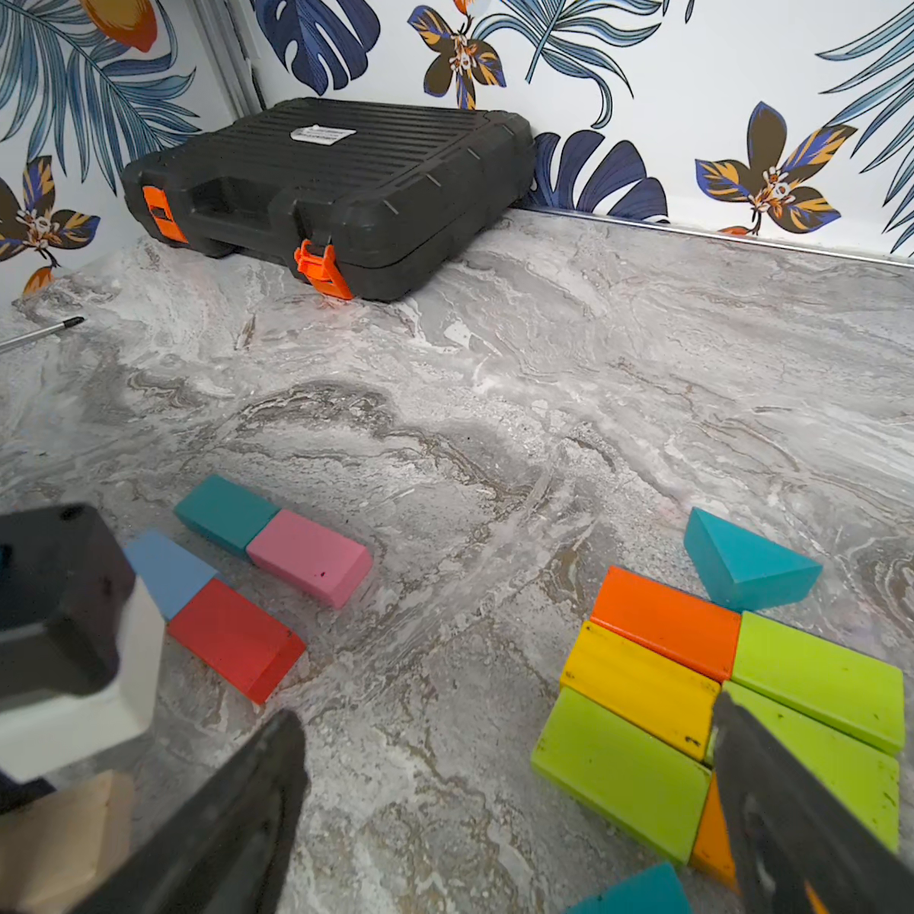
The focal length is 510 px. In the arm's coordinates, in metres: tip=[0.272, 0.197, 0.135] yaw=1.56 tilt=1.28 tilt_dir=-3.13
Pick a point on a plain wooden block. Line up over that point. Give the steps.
Plain wooden block: pixel (35, 858)
Spot straight below the gripper: (539, 879)
Gap right in the image ≈ -0.154 m
Gap up in the image ≈ -0.003 m
Image right, in the arm's axes = (cos(yaw), sin(yaw)) = (cos(1.56), sin(1.56)) = (0.011, 1.000)
Image up, in the arm's axes = (-sin(yaw), cos(yaw)) = (-1.000, 0.011)
Move = gap right × image right + gap up × image up = -0.154 × (0.011, 1.000) + (-0.003) × (-1.000, 0.011) = (0.001, -0.154) m
New position = tip + move = (0.272, 0.197) + (0.001, -0.154) = (0.273, 0.043) m
Length of the move = √(0.001² + (-0.154)²) = 0.154 m
Lined up before the move (within 0.02 m)? 0.154 ≥ 0.02, so no
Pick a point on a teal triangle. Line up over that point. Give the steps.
Teal triangle: pixel (756, 557)
Spot straight below the gripper: (539, 879)
Gap right in the image ≈ 0.101 m
Gap up in the image ≈ 0.101 m
Image right, in the arm's axes = (cos(yaw), sin(yaw)) = (cos(1.56), sin(1.56)) = (0.011, 1.000)
Image up, in the arm's axes = (-sin(yaw), cos(yaw)) = (-1.000, 0.011)
Move = gap right × image right + gap up × image up = 0.101 × (0.011, 1.000) + 0.101 × (-1.000, 0.011) = (-0.100, 0.102) m
New position = tip + move = (0.272, 0.197) + (-0.100, 0.102) = (0.172, 0.299) m
Length of the move = √((-0.100)² + 0.102²) = 0.143 m
Lined up before the move (within 0.02 m)? 0.143 ≥ 0.02, so no
